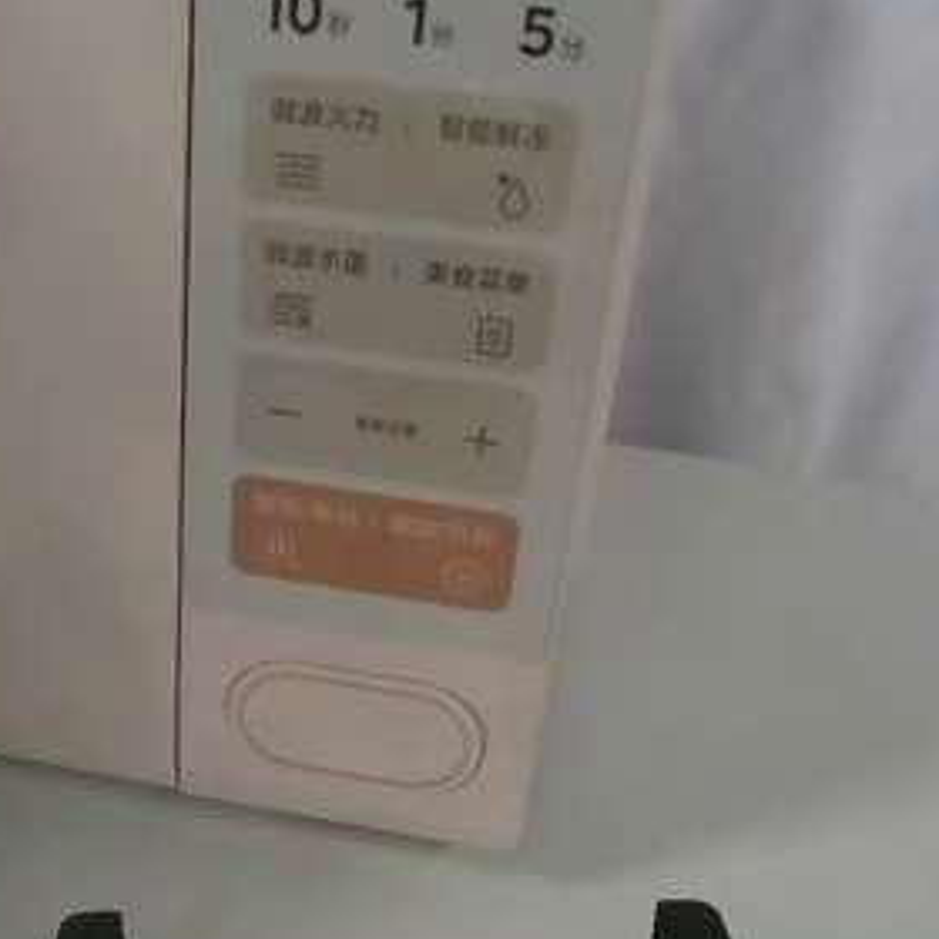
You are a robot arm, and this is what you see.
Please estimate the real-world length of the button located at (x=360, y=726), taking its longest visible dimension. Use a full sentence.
In real life, the button located at (x=360, y=726) is about 0.056 m long.
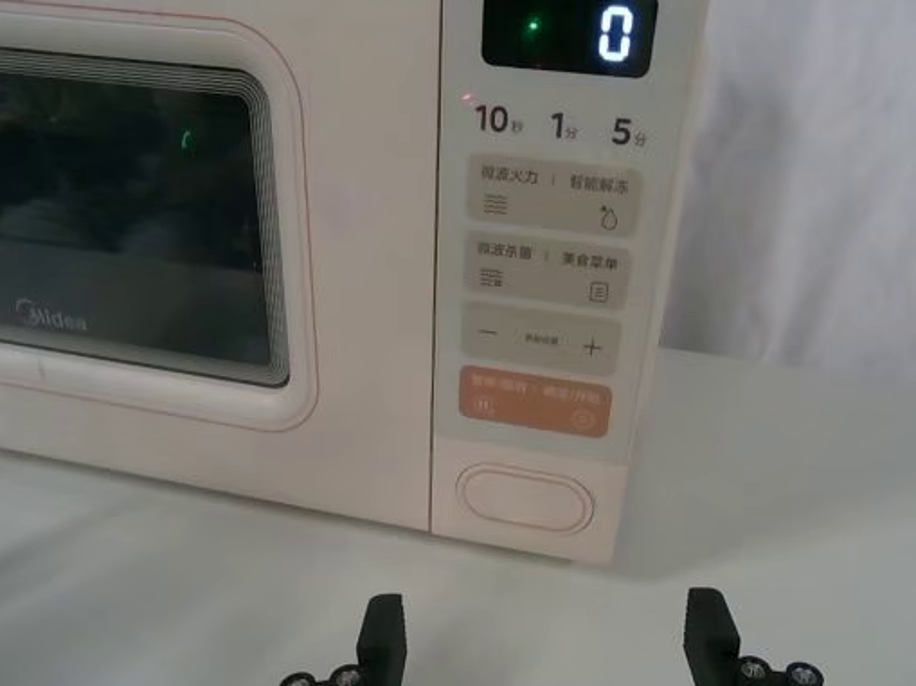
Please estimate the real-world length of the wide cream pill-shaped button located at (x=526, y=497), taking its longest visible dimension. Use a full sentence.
In real life, the wide cream pill-shaped button located at (x=526, y=497) is about 0.058 m long.
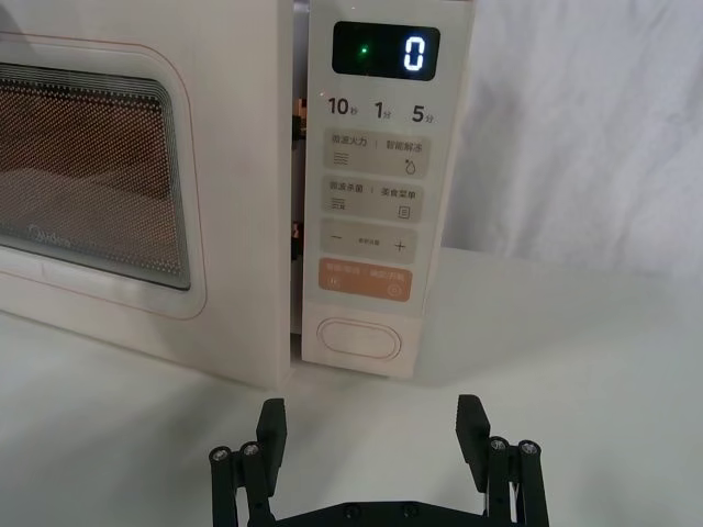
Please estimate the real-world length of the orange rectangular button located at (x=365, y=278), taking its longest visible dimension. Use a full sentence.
In real life, the orange rectangular button located at (x=365, y=278) is about 0.059 m long.
